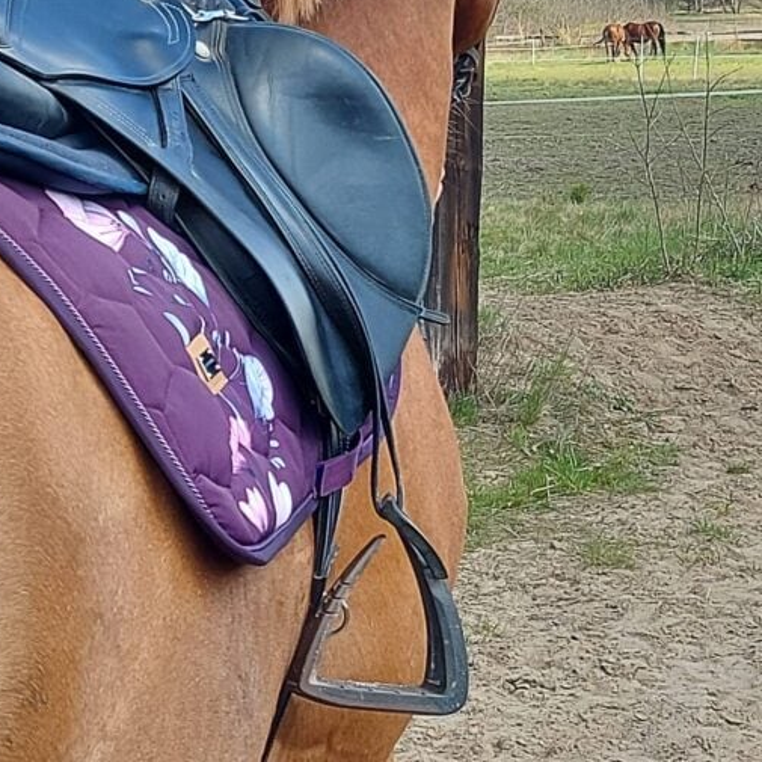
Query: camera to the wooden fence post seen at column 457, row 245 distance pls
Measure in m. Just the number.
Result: 4.01
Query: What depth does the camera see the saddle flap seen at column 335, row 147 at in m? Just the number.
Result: 1.70
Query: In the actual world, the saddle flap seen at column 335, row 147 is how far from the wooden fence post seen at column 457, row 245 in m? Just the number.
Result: 2.34
